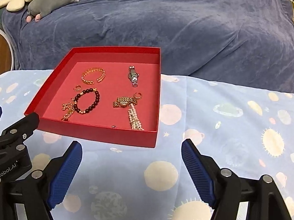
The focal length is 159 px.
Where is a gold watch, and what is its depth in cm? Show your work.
Location: (124, 101)
Endpoints: (114, 102), (137, 101)
Size in the image = sqrt((137 - 114)^2 + (102 - 101)^2) = 23 px
True size ≈ 4.6 cm
Depth = focal length * true size / size in the image = 159 * 4.6 / 23 = 31.8 cm
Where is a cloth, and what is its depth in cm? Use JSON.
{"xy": [245, 137], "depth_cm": 23.1}
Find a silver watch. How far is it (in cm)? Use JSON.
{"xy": [133, 75], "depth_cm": 35.9}
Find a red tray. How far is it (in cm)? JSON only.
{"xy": [102, 134], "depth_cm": 23.6}
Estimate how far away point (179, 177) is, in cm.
20.7
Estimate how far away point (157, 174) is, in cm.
21.3
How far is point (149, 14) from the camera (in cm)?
71.0
